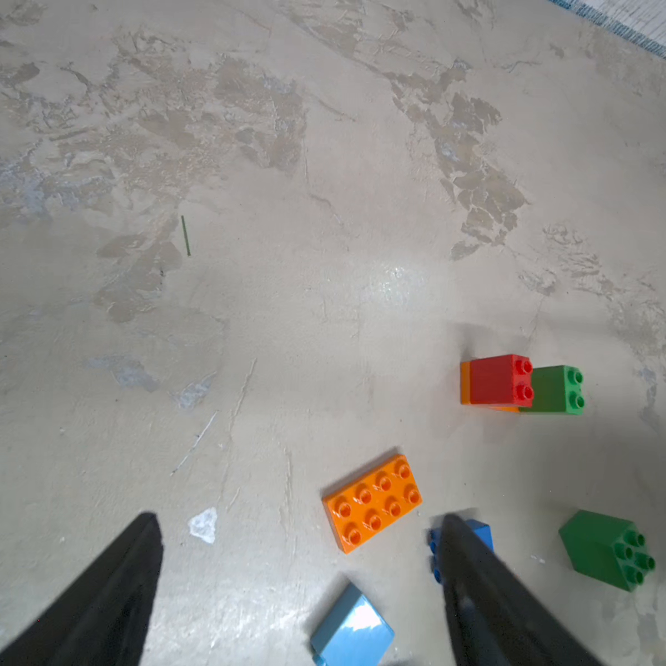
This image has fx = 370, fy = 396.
Q: If the photo is cropped starting at the lower edge, would the narrow green brick at (558, 380) be removed before the orange brick at (366, 507)?
A: no
Q: Sweeping upward from the bottom border of the picture, would the narrow green brick at (558, 380) be reached after the orange brick at (366, 507)?
A: yes
Q: If the narrow green brick at (558, 380) swapped spots with whatever lies at the centre of the frame, would the centre item head right or left?
A: right
Q: Before grasping, the arm should get the narrow green brick at (558, 380) into the image centre. Should the camera yaw left or right?
A: right
